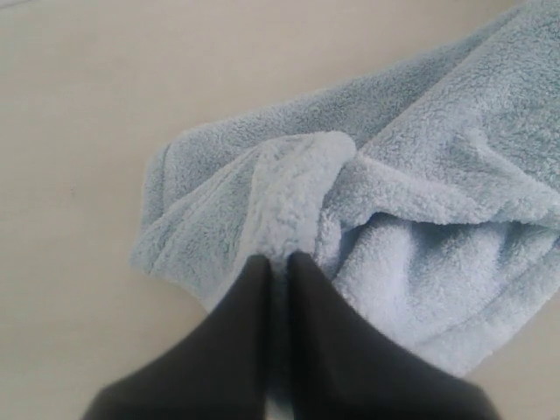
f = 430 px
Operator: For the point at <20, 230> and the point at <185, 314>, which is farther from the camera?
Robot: The point at <20, 230>.
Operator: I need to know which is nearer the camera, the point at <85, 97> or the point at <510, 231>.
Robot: The point at <510, 231>.
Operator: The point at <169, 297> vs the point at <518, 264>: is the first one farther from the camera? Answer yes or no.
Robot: Yes.
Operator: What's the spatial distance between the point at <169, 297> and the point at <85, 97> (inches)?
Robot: Approximately 7.1 in.
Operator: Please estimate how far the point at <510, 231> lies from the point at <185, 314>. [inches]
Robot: Approximately 7.5 in.
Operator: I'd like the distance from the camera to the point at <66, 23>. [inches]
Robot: Approximately 15.0 in.
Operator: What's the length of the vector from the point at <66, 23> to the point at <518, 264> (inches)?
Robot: Approximately 15.4 in.
